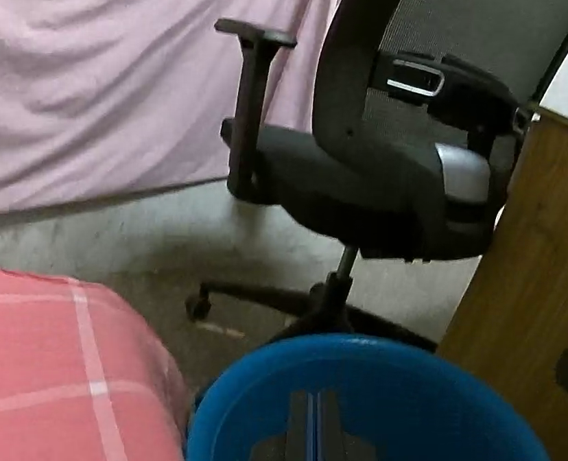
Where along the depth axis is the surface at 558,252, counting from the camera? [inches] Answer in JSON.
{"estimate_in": 20.2}
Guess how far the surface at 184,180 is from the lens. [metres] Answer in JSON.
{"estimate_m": 1.099}
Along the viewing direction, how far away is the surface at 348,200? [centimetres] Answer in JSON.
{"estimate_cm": 57.1}
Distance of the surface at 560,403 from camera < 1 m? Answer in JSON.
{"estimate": true}
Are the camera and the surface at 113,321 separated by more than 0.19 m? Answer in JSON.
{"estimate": true}
